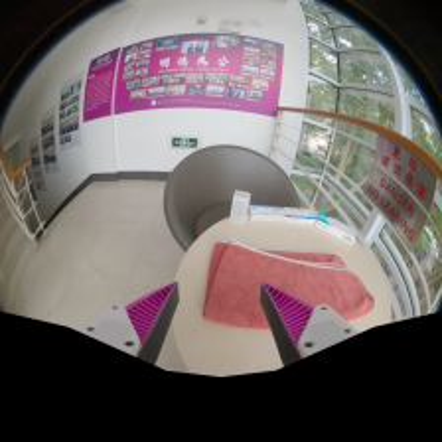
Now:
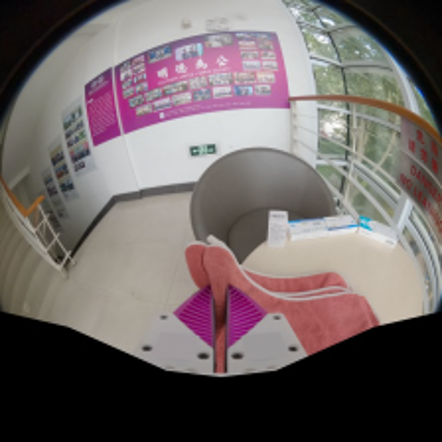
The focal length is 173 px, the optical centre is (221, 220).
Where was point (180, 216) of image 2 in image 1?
[152, 202]
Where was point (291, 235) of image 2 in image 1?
[251, 215]
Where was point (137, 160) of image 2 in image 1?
[120, 142]
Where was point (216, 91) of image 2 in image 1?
[209, 89]
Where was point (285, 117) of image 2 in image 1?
[269, 124]
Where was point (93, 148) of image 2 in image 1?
[82, 124]
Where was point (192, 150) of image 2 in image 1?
[174, 141]
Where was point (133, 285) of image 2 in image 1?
[98, 261]
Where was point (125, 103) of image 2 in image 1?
[122, 85]
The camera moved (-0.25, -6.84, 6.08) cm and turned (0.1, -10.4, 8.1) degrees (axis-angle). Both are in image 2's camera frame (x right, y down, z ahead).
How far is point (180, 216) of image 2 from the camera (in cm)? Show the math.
Match in image 1: (152, 202)
Lens distortion: too large to triangulate
Depth ≈ 195.5 cm
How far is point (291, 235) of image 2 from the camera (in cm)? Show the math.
Match in image 1: (251, 215)
Lens distortion: small
Without the rotation = (251, 215) rotated by (-0.1, 10.4, -8.1) degrees = (284, 208)
Disparity in y = 208 - 235 = -27 px
Pixels from centre = 208 - 220 = -12 px
Depth = (focal length · move down - pixels from centre · move ahead) / disparity = (173 · (-6.84) - (-12) · 6.08) / (-27) = (-1183.32 - (-72.96)) / (-27) = -1110.36 / (-27) = 41.1 cm
